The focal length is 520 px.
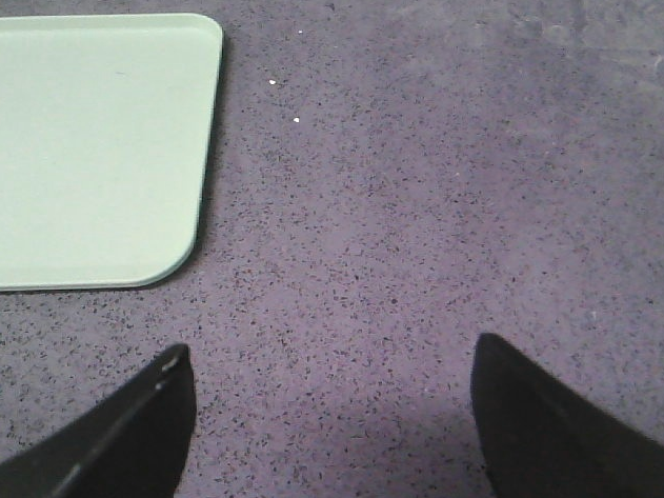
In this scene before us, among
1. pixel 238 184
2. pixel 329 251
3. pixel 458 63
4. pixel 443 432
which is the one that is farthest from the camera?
pixel 458 63

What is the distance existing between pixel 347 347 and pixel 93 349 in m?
0.142

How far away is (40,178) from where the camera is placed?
0.356 m

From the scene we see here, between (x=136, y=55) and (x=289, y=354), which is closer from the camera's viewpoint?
(x=289, y=354)

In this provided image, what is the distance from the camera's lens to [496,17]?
462mm

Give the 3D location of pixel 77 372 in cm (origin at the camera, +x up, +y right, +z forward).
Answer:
(-6.7, -13.8, 28.4)

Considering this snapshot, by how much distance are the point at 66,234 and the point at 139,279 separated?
0.069 metres

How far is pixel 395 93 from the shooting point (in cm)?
40.7

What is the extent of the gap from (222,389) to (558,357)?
18.3cm

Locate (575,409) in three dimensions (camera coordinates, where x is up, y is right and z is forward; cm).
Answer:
(-2.5, 3.8, 8.3)

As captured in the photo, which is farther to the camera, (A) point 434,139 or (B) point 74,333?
(A) point 434,139

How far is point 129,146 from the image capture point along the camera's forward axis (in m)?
0.372

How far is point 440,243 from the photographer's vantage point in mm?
328

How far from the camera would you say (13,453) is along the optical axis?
26.2 cm

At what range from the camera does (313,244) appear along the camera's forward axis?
0.328 metres

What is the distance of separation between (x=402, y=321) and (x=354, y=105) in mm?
184

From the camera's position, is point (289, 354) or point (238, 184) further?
point (238, 184)

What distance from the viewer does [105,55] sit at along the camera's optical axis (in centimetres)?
43.0

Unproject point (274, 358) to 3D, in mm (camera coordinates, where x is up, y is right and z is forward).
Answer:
(-60, -32, 288)

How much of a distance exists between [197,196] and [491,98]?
0.237 metres

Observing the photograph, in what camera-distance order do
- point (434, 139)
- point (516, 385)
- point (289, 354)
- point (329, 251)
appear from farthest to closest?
point (434, 139), point (329, 251), point (289, 354), point (516, 385)

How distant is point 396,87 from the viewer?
411 mm

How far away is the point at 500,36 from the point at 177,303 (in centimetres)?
34.9
